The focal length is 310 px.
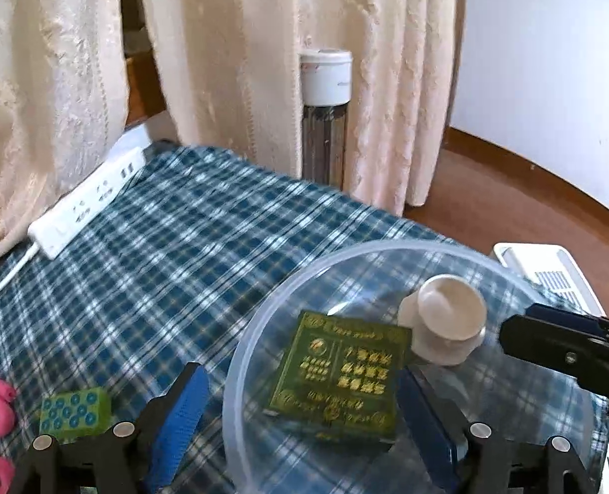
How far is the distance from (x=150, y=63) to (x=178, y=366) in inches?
17.61

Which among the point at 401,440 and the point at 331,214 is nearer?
the point at 401,440

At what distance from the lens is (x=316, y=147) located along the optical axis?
57.3 centimetres

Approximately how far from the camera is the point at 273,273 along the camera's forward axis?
23.7cm

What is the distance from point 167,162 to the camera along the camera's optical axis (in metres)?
0.38

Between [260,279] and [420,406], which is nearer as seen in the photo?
[420,406]

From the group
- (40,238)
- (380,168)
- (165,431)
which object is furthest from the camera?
(380,168)

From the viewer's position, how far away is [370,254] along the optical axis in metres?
0.20

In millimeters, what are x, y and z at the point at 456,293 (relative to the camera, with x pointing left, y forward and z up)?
(-105, 191, -30)

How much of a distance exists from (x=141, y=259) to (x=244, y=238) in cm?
10.0

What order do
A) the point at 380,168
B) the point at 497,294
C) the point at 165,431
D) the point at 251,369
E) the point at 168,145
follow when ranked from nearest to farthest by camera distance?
the point at 165,431 < the point at 251,369 < the point at 497,294 < the point at 168,145 < the point at 380,168

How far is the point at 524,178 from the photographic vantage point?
1.91 m

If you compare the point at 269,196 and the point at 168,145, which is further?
the point at 168,145

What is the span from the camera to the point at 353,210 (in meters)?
0.29

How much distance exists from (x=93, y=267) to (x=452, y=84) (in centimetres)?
248.3

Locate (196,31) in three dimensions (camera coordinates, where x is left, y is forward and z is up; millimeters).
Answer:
(164, 373, 346)

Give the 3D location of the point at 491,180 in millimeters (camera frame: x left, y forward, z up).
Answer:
(-1306, 1847, 506)

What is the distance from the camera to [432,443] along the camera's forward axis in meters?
0.07

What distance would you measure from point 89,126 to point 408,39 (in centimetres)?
99.2

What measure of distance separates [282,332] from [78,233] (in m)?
0.30

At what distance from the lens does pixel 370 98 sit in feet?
2.35

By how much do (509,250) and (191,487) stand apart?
0.54 meters

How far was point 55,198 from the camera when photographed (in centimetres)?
26.1
